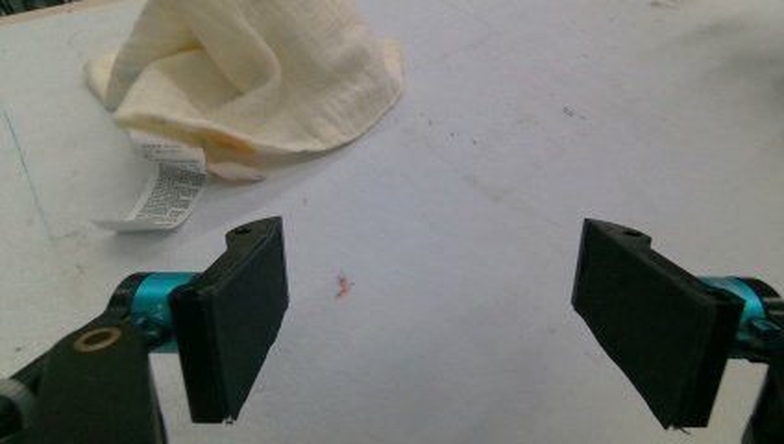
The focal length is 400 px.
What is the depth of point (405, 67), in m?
0.293
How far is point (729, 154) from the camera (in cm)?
23.9
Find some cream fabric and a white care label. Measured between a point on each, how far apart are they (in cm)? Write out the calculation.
Cream fabric: at (237, 76), depth ≈ 22.3 cm
White care label: at (174, 187), depth ≈ 20.5 cm
Difference across the image ≈ 6.8 cm
Depth difference = 22.3 - 20.5 = 1.8 cm
Distance = sqrt(difference across the image^2 + depth difference^2) = sqrt(6.8^2 + 1.8^2) = 7.0 cm
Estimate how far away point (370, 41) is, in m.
0.242
